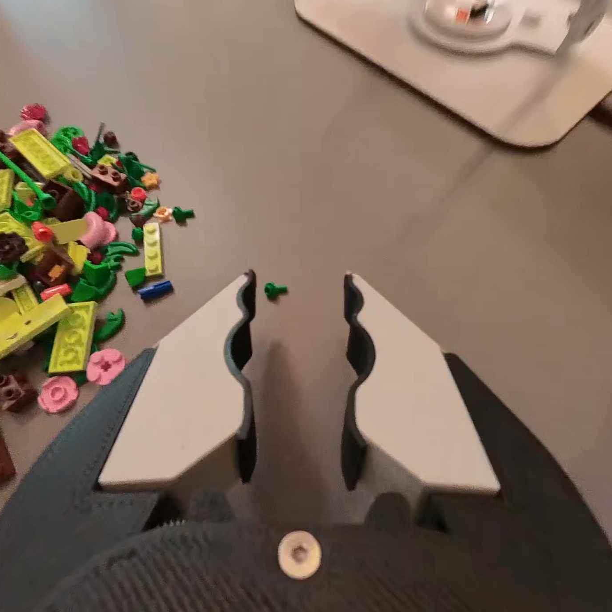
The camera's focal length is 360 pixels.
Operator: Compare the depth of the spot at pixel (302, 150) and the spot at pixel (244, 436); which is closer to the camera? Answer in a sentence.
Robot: It looks like the spot at pixel (244, 436) is nearer.
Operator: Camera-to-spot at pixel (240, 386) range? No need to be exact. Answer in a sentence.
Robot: The depth is 8 cm.
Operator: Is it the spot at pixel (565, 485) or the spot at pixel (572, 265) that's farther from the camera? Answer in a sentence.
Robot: The more distant is the spot at pixel (572, 265).
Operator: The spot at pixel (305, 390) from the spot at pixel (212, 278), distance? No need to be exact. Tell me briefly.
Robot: roughly 7 cm
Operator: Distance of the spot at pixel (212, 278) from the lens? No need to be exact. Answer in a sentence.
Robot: I'd estimate 18 cm.
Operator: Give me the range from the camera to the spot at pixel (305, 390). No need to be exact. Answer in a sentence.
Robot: The camera is 16 cm from the spot at pixel (305, 390).
